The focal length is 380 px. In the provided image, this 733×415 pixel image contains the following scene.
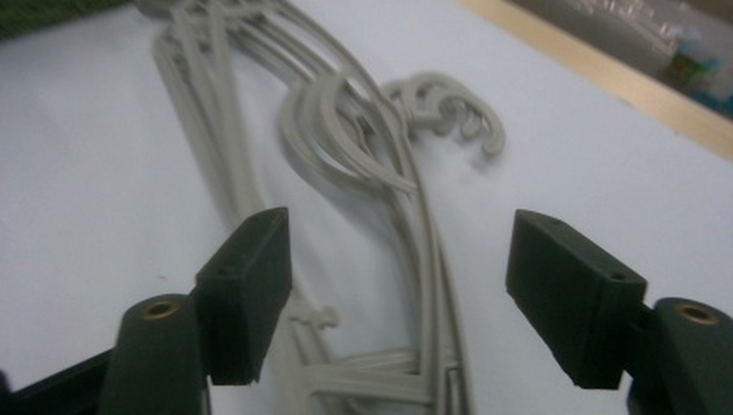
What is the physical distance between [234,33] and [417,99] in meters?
0.163

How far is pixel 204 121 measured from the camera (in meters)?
0.270

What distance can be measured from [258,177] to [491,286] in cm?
16.0

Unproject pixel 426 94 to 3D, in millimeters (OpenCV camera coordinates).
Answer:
(48, -90, 298)

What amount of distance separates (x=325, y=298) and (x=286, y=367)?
4.5 centimetres

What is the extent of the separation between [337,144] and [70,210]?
0.166 metres

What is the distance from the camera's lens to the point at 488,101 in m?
0.308

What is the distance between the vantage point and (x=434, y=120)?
283 mm

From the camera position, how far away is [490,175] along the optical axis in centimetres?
26.4

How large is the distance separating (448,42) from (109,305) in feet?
1.091

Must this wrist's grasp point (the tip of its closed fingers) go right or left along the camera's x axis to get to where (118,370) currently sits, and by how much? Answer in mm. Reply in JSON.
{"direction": "left", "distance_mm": 43}

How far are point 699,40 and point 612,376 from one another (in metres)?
2.325

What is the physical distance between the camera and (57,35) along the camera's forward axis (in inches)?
12.10

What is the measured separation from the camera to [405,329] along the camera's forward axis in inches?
7.82

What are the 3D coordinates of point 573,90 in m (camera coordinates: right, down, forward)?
(0.180, -0.102, 0.326)

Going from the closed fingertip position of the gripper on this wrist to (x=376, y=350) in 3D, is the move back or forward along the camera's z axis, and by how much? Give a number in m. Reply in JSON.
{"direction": "forward", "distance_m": 0.079}

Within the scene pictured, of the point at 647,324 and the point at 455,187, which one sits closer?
the point at 647,324

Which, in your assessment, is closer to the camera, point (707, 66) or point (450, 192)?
point (450, 192)

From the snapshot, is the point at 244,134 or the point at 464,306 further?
the point at 244,134

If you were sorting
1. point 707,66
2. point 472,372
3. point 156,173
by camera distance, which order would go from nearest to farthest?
point 472,372 < point 156,173 < point 707,66

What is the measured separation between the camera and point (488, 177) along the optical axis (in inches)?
10.33

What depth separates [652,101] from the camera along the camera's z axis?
35.6cm

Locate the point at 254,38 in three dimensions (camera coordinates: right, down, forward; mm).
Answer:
(-94, -142, 316)

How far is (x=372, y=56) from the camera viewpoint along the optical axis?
0.329 m

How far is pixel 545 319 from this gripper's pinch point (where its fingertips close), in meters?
0.046

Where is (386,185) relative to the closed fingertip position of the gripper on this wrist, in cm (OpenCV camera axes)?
(0.4, -2.0, 12.6)

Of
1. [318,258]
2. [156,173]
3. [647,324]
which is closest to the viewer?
[647,324]
